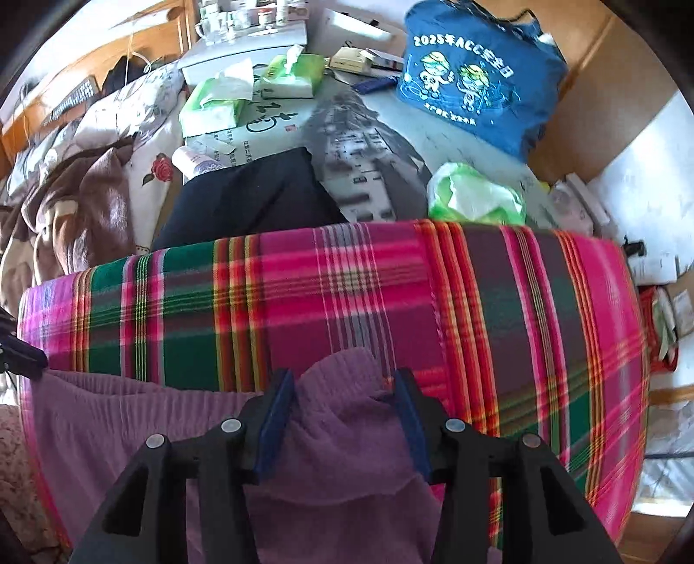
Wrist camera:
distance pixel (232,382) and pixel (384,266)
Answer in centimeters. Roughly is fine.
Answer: Approximately 11cm.
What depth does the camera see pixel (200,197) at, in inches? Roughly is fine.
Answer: Approximately 10in.
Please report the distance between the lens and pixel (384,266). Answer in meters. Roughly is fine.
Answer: Approximately 0.15m.
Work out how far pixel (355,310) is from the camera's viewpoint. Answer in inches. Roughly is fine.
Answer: Approximately 6in.
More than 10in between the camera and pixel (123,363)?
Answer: No.
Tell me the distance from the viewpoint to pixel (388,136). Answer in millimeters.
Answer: Approximately 349mm.
